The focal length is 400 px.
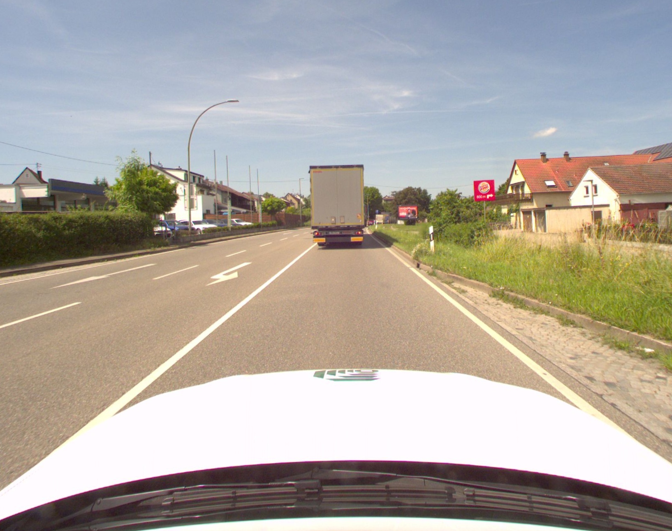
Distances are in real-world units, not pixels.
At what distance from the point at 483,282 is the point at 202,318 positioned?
5.58 m

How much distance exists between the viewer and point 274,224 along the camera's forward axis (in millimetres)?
50693

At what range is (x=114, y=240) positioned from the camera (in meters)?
19.0

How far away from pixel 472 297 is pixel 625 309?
8.98 feet

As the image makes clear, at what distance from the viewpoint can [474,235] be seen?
17.3 m

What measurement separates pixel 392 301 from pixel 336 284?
212 centimetres

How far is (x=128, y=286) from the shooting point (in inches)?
378

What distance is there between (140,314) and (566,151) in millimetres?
59802

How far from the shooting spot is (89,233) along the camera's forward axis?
1704 cm

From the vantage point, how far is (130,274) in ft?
38.7

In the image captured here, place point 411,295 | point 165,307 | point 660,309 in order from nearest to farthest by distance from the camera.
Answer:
point 660,309
point 165,307
point 411,295

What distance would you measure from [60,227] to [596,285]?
17463 millimetres

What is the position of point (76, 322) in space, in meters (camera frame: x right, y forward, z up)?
(-3.98, 6.30, -0.83)

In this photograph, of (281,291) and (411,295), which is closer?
(411,295)

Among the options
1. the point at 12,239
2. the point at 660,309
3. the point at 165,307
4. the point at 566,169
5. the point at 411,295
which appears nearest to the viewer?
the point at 660,309

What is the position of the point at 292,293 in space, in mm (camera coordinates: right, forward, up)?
(-880, 8174, -534)

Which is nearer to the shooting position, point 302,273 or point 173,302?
point 173,302

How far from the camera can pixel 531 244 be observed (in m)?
9.97

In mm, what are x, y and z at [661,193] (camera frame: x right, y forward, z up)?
(29867, 35710, 6553)

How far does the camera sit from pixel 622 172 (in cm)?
3815

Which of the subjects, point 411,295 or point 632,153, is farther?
point 632,153

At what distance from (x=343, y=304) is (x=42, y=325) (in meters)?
4.63

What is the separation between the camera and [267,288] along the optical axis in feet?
28.7
